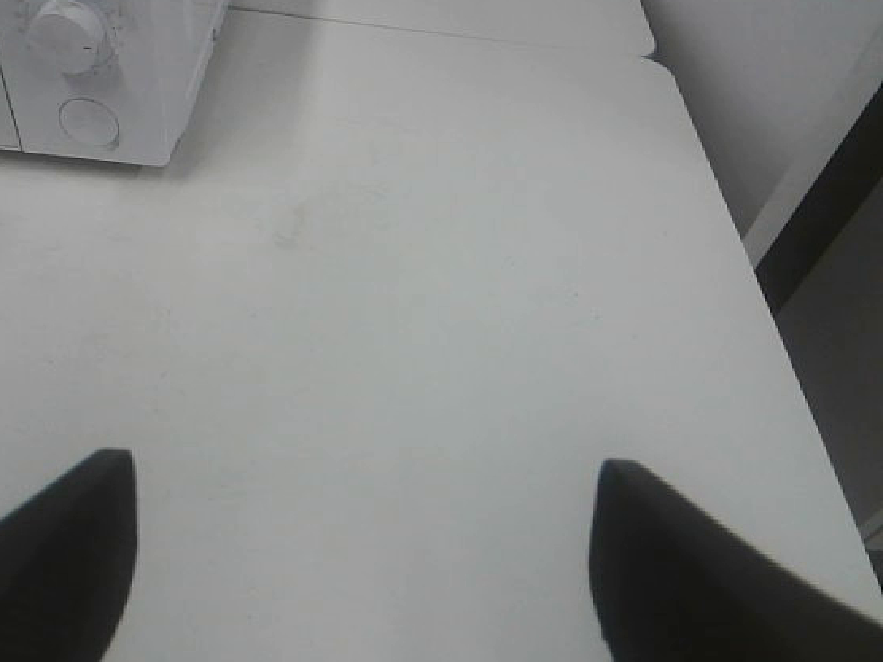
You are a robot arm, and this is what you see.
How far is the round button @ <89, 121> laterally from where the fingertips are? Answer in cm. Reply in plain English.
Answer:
Measured left/right from the fingertips, the round button @ <89, 121> sits 16.5 cm to the left.
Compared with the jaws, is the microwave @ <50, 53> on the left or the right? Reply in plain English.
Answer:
With respect to the fingers, the microwave @ <50, 53> is located on the left.
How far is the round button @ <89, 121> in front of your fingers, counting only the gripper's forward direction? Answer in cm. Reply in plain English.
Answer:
Looking down the gripper's axis, the fingertips are behind the round button @ <89, 121> by 39.5 cm.
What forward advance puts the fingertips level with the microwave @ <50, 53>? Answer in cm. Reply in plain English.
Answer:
To be level with the microwave @ <50, 53>, the gripper must still advance 36.0 cm.
